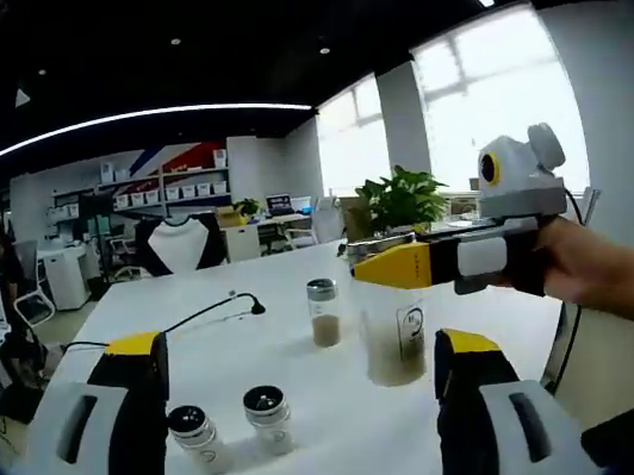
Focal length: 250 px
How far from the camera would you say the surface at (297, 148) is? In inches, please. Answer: It's roughly 199.6 in from the lens.
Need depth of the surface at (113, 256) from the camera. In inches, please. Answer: Looks like 135.8 in.
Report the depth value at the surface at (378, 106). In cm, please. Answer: About 296.4 cm from the camera.
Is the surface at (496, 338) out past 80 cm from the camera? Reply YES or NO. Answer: NO
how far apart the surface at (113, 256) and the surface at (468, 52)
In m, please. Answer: 5.972 m or so.
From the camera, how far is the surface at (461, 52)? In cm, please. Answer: About 169.0 cm.
